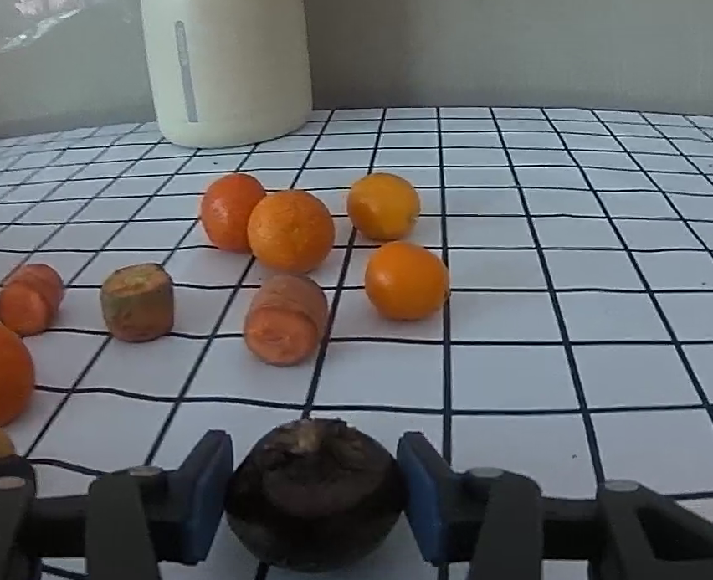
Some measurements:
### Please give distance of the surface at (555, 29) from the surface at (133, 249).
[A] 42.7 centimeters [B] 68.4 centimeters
A

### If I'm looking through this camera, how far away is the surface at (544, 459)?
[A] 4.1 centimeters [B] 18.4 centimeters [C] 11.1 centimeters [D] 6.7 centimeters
B

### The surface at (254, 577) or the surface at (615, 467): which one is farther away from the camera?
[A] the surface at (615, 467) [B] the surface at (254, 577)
A

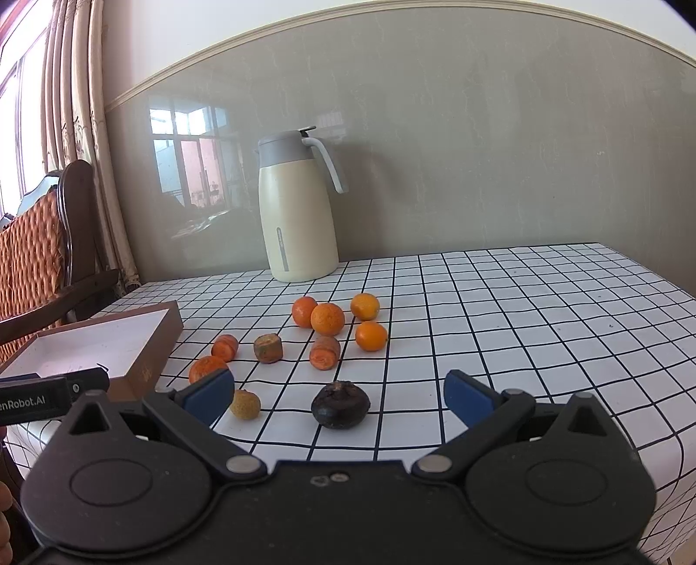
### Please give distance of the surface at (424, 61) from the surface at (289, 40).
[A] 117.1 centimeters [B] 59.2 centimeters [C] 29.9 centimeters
C

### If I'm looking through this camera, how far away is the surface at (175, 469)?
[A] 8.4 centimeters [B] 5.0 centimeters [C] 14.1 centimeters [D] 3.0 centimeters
B

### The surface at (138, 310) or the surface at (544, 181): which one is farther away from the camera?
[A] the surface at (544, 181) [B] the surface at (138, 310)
A

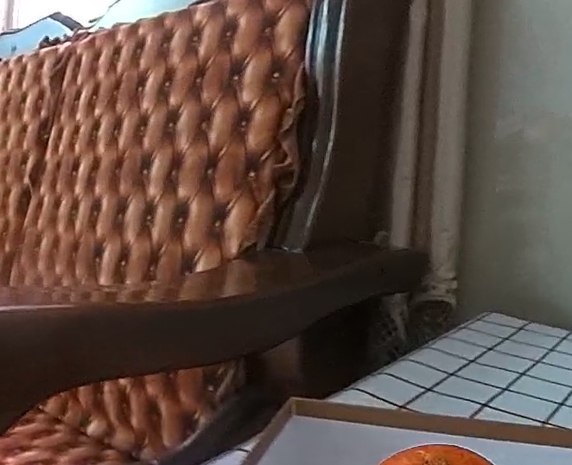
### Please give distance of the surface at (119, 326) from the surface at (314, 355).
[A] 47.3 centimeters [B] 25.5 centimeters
B

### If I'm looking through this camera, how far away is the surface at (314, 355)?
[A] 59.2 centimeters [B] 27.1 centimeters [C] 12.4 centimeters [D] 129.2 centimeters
A

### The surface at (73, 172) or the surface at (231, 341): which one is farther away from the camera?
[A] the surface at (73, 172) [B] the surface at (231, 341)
A

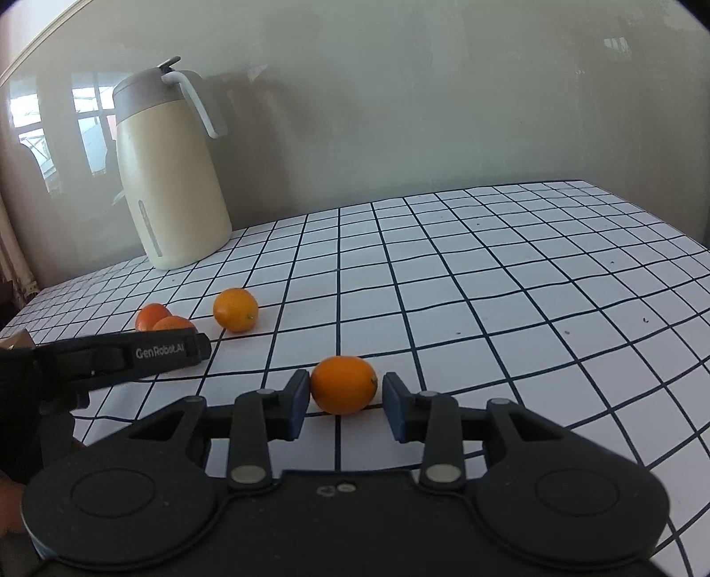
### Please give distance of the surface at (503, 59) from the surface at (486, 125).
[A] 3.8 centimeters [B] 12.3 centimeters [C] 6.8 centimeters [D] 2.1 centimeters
B

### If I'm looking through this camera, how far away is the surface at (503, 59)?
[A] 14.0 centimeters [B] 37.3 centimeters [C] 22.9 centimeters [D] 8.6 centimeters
B

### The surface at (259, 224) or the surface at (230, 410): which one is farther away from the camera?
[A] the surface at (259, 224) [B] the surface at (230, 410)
A

